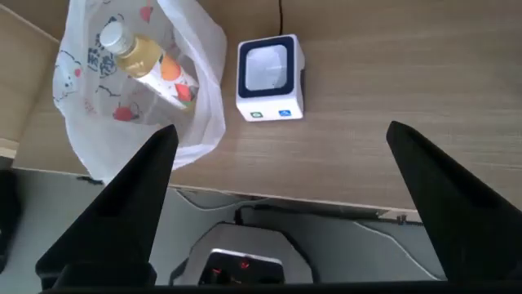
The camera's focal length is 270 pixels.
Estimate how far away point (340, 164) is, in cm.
37.5
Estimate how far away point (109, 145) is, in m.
0.410
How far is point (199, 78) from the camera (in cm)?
44.8
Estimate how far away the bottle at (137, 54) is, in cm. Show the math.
True size ≈ 16.7 cm
Edge pixels: (102, 30), (196, 95)
Apparent size = √((196 − 102)² + (95 − 30)²) = 114 px
Depth = focal length × true size ÷ apparent size = 270 × 16.7 ÷ 114 = 39.6 cm
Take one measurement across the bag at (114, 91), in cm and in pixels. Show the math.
True size ≈ 23.9 cm
Edge pixels: (53, 91), (220, 91)
Apparent size = 220 − 53 = 167 px
